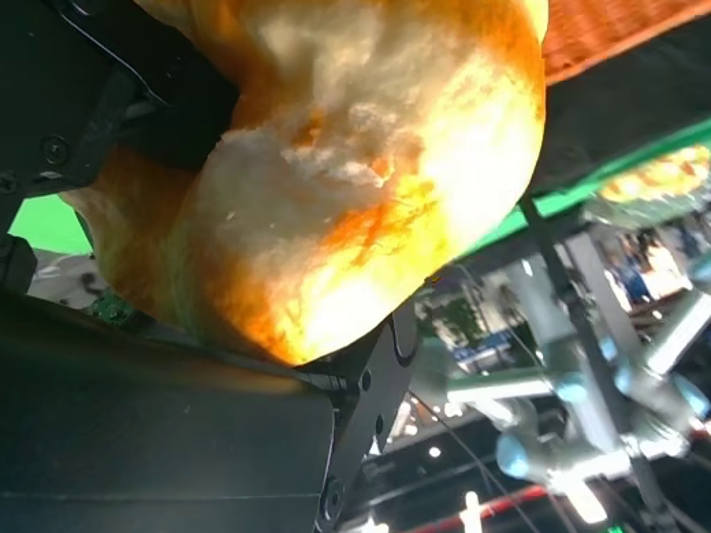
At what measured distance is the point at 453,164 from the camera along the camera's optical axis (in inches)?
3.14

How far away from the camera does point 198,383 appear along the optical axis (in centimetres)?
6.0

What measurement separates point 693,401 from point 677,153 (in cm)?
90.8

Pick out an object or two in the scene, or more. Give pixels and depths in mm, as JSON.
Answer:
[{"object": "bread", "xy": [358, 134], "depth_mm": 75}]

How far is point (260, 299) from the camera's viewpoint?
2.90 inches

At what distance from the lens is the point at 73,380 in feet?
0.164

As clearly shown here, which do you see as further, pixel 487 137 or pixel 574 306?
pixel 574 306

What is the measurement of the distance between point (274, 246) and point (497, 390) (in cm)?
141.7

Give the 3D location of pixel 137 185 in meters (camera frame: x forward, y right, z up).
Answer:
(0.084, -0.035, 0.013)

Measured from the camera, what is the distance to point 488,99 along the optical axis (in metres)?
0.077

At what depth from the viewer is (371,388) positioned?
0.343ft

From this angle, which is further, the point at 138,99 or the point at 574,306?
the point at 574,306

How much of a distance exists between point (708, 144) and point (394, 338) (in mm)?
974

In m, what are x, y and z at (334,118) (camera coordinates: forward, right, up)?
(0.075, -0.003, 0.021)

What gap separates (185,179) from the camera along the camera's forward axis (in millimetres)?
83

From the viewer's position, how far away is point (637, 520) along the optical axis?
13.972 feet

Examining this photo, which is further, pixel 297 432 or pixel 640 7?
pixel 640 7
